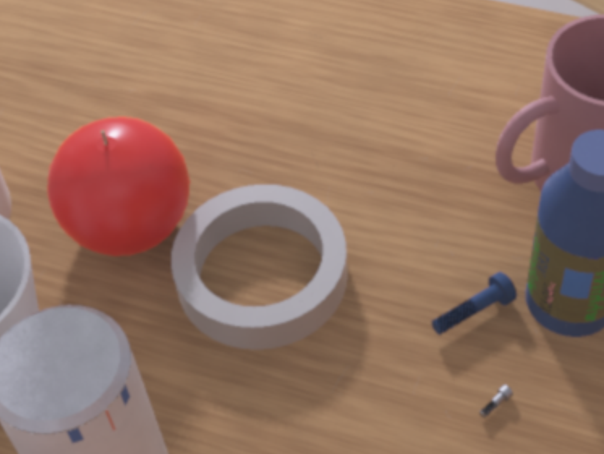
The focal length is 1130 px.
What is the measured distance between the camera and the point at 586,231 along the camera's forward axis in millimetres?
568

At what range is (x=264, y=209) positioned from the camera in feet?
2.271

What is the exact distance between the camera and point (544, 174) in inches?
26.96

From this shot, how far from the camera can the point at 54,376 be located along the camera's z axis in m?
0.507

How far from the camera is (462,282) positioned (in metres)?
0.669

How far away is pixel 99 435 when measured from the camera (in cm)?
51.0

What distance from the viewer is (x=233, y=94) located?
2.544 ft

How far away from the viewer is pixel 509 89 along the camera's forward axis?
0.761m

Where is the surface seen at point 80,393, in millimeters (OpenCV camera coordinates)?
(-97, 73, 501)

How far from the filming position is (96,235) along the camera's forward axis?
2.142 ft
